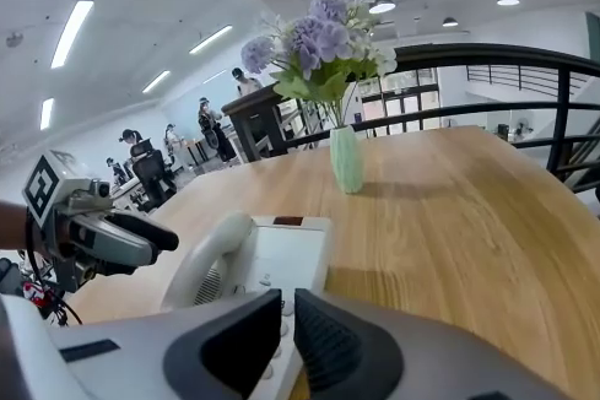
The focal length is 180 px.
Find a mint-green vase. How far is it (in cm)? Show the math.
Pixel: (345, 150)
Opposite edges: (331, 162), (361, 157)
Size in the image = √((361 − 331)² + (162 − 157)²) = 30 px
Real size ≈ 5.4 cm
Distance from the camera = focal length × real size / size in the image = 180 × 5.4 / 30 = 32.4 cm
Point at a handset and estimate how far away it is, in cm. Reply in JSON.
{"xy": [230, 232], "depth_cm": 22.1}
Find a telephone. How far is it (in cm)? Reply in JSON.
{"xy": [249, 254], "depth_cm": 20.6}
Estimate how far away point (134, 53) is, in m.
2.860
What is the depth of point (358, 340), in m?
0.054
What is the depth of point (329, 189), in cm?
38.2
